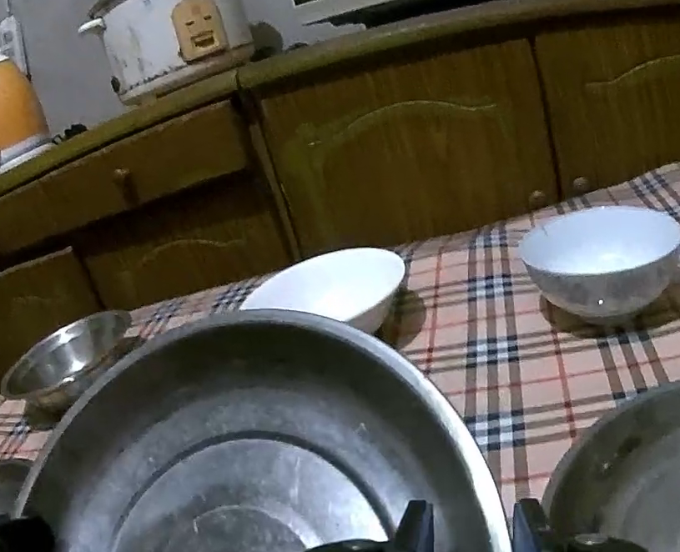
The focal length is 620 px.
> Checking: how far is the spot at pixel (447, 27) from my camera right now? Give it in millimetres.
~725 mm
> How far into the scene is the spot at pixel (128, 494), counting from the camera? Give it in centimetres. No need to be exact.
~22 cm
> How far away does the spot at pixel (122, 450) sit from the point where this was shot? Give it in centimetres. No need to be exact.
~22 cm
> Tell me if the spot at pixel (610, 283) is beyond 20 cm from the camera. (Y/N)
Y
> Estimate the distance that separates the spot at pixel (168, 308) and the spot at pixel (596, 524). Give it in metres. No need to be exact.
~0.61 m
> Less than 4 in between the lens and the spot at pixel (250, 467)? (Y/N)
N
